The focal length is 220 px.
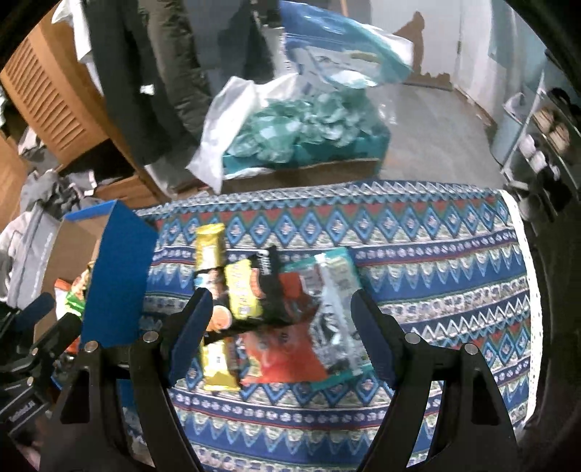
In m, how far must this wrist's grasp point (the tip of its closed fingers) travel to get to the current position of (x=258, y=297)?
0.097

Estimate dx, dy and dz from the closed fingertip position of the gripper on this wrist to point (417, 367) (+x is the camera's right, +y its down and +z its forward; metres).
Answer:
(0.044, 0.007, -0.075)

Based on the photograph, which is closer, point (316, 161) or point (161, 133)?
point (316, 161)

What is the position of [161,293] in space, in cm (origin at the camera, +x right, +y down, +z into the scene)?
(-17.4, 8.5, 28.4)

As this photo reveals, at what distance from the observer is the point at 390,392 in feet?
0.625

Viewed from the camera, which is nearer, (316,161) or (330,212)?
(330,212)

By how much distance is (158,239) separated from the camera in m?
0.352

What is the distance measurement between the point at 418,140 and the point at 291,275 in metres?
1.002

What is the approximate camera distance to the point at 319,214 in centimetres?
30.3

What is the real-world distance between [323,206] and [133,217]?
28.9cm

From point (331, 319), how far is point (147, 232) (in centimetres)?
31.0

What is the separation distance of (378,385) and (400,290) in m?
0.122

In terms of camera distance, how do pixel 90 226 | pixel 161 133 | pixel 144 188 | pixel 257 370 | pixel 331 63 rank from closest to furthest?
pixel 257 370
pixel 331 63
pixel 90 226
pixel 161 133
pixel 144 188

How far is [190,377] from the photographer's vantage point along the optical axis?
0.747 feet

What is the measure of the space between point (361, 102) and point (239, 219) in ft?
0.954

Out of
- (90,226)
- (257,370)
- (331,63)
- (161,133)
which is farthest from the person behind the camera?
(161,133)

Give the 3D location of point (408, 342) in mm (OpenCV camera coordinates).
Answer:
(47, 40, 67)

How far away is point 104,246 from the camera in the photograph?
23.0cm

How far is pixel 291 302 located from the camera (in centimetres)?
24.1

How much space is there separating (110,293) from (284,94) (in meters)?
0.530

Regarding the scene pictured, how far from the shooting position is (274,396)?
0.216 m

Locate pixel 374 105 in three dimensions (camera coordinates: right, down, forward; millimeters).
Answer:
(164, -228, 324)

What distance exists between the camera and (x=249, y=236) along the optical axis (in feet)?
1.045

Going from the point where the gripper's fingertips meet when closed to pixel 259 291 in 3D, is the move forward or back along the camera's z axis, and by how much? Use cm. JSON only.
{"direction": "forward", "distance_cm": 9.3}

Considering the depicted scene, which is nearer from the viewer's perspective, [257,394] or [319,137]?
[257,394]

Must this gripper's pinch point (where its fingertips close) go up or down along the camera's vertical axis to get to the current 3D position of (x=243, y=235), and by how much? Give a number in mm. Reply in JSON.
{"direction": "up", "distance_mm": 35}

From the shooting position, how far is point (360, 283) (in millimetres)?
262
